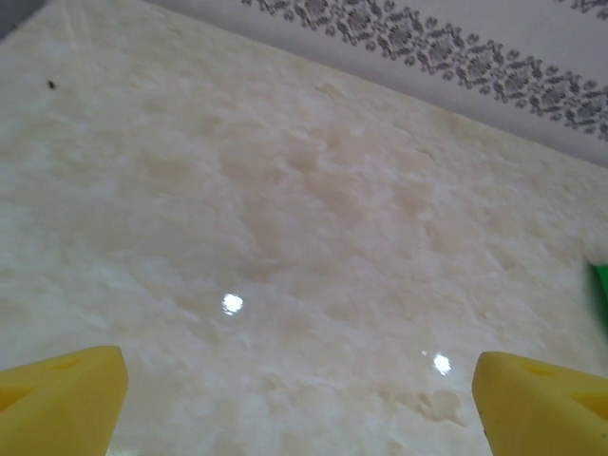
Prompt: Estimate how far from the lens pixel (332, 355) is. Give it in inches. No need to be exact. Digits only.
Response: 12

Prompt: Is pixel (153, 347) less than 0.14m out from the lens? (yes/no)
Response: No.

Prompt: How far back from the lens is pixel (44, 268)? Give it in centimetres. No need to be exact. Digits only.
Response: 29

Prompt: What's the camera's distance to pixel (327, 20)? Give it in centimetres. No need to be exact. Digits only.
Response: 50

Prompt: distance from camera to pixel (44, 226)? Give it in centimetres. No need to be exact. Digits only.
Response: 31

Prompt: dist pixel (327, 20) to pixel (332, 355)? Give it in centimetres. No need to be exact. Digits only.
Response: 43

